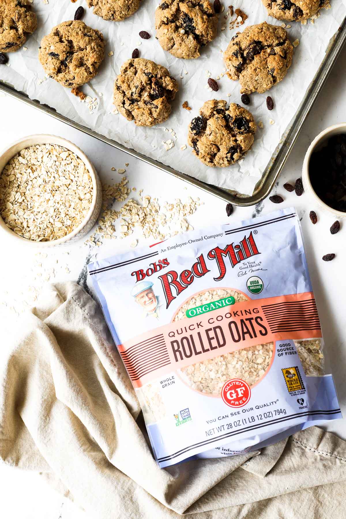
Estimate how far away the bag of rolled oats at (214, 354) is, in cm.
63.0
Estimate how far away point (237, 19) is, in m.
0.622
